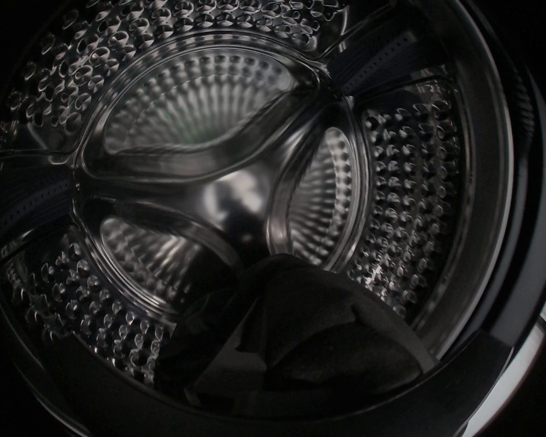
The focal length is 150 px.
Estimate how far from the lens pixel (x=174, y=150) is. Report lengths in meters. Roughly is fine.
Looks like 0.14 meters.
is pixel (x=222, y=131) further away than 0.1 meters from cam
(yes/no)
Yes.
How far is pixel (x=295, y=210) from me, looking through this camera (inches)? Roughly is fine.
Somewhere near 8 inches.
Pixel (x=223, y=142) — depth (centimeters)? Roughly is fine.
It's about 15 centimeters away.
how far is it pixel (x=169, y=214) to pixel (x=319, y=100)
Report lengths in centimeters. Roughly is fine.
roughly 27 centimeters
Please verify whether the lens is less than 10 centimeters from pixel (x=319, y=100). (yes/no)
No.
